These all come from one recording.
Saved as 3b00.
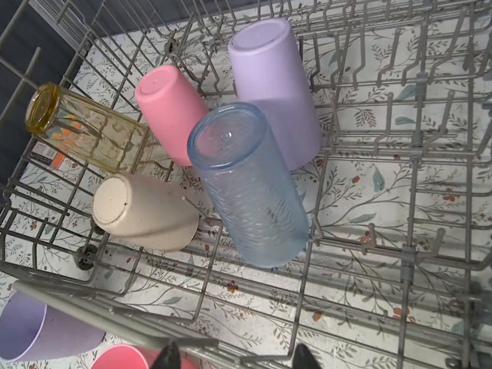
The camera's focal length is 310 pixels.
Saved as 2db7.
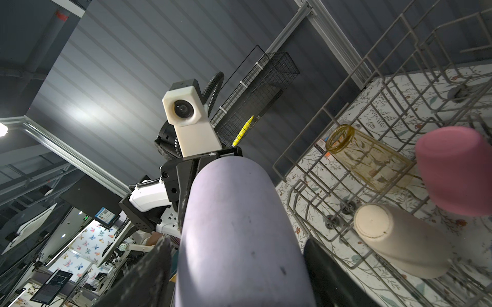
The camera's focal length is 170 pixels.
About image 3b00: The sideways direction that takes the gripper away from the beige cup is right.
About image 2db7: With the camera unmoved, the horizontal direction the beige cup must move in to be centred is left.
